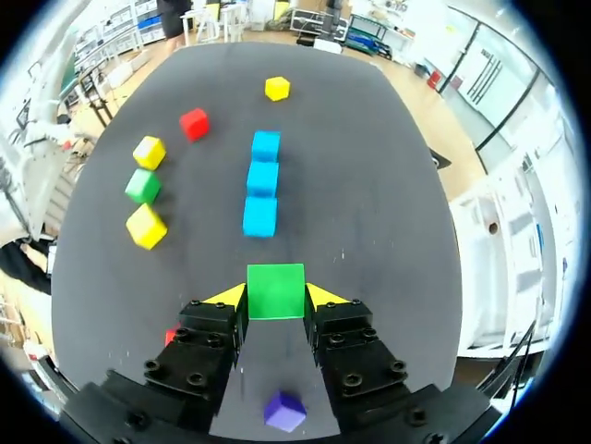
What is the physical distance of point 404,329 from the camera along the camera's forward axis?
0.170 metres

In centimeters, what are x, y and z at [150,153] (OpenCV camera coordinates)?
(-17.1, -8.1, 19.9)

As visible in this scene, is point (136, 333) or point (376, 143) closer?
point (136, 333)

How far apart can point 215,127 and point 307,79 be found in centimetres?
23.2

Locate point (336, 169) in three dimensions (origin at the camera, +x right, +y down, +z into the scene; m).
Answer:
(0.069, -0.061, 0.245)

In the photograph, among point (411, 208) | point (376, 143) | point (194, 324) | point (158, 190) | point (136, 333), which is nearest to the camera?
point (194, 324)

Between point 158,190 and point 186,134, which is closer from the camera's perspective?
point 158,190

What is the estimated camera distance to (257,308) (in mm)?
91

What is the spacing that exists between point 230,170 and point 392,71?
3558mm

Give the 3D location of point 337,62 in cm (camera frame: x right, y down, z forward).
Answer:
(15.0, -42.9, 40.6)

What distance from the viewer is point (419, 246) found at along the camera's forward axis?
0.213m

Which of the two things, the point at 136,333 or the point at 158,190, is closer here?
the point at 136,333

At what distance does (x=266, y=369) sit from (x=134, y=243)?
7.92 inches

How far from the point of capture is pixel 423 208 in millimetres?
238

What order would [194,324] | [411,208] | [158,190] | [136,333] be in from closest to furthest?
[194,324] → [136,333] → [158,190] → [411,208]

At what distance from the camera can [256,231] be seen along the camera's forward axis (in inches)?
7.23

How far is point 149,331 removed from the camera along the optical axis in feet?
0.475

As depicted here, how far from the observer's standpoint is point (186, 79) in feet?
1.033

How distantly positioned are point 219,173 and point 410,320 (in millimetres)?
297

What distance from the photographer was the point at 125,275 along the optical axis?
16.4 cm

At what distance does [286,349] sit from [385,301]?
0.391ft

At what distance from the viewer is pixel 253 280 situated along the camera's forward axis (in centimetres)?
9.9

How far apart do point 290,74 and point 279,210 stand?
324 millimetres
